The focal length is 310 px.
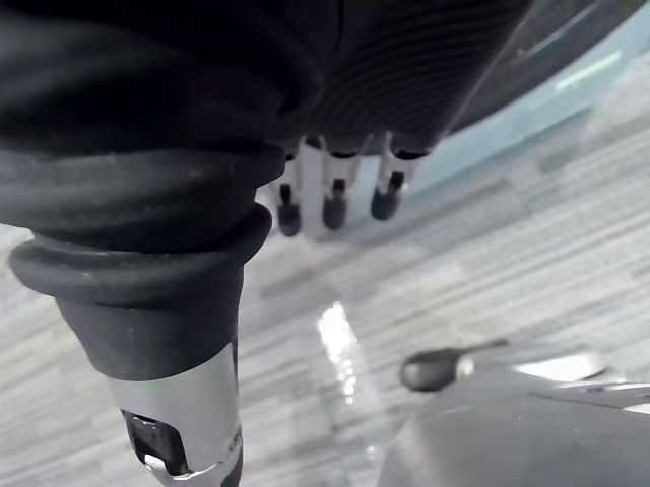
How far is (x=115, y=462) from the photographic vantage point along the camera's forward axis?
2.400ft

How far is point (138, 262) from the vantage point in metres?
0.054

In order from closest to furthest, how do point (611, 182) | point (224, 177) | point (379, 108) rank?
point (224, 177)
point (379, 108)
point (611, 182)

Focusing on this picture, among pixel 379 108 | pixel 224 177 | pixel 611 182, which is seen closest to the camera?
pixel 224 177

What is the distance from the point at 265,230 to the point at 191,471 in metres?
0.074

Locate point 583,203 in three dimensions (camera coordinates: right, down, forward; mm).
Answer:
(458, -90, 531)

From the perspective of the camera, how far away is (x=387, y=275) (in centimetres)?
59.2

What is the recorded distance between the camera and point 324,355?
611 mm

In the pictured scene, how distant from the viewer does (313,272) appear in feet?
2.079

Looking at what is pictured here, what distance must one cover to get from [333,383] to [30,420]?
865 millimetres

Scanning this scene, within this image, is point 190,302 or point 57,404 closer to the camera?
point 190,302

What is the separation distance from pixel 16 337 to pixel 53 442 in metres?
0.325

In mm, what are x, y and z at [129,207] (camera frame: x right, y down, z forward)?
(-29, -7, 48)

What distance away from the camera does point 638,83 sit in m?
0.530

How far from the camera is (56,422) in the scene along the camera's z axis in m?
0.799

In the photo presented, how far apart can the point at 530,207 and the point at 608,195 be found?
0.401 feet

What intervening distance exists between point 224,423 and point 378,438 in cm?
58.7

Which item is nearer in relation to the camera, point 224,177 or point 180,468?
point 224,177

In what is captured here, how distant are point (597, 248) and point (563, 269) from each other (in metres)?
0.065

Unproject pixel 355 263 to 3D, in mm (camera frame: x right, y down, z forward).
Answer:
(76, 15, 611)

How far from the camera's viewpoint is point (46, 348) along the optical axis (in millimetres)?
847

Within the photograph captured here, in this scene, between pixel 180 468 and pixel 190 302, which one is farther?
pixel 180 468

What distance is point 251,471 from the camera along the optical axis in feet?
2.055
